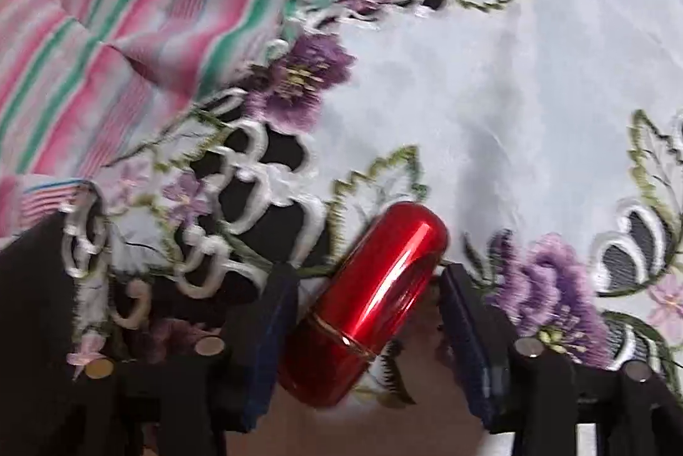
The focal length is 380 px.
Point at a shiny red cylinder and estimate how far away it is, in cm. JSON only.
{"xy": [377, 298], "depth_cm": 10.8}
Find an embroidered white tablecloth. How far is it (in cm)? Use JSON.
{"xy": [533, 110], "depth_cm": 15.8}
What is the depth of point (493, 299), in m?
0.125
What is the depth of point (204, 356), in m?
0.071
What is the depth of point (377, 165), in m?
0.154
